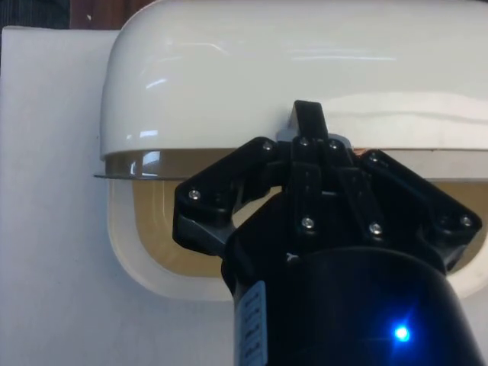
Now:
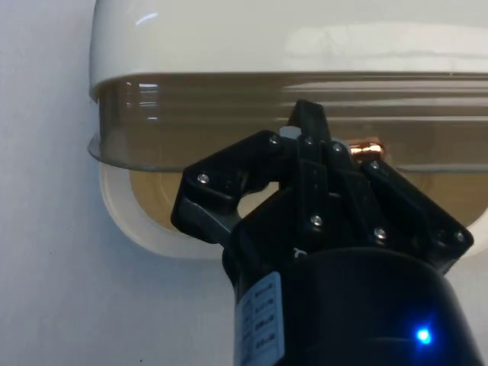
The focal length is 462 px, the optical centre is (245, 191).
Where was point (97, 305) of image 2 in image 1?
[101, 329]
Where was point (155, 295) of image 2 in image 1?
[157, 320]
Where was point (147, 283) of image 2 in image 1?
[149, 308]
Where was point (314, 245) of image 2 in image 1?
moved
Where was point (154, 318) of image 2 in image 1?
[155, 342]
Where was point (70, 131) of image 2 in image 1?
[76, 161]
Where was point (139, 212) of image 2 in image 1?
[144, 253]
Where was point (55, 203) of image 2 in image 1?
[61, 230]
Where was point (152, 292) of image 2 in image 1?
[153, 317]
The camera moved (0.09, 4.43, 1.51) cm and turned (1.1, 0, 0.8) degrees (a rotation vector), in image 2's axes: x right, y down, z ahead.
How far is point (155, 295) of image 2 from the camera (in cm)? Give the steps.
In image 1: (157, 320)
Lens distortion: small
Corrected for the turn = (157, 320) rotated by (-1.1, 0, -0.8) degrees = (158, 331)
Parallax in y = 331 - 295 = 36 px
Pixels from centre = 331 - 191 = 140 px
Depth = (focal length · move down - pixels from centre · move ahead) / parallax = (462 · 4.43 - 140 · 1.51) / 36 = (2046.66 - 211.4) / 36 = 1835.26 / 36 = 51.0 cm
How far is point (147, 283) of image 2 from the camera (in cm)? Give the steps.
In image 1: (149, 308)
Lens distortion: small
Corrected for the turn = (149, 308) rotated by (-1.1, 0, -0.8) degrees = (150, 319)
Parallax in y = 319 - 283 = 36 px
Pixels from centre = 319 - 191 = 128 px
Depth = (focal length · move down - pixels from centre · move ahead) / parallax = (462 · 4.43 - 128 · 1.51) / 36 = (2046.66 - 193.28) / 36 = 1853.38 / 36 = 51.5 cm
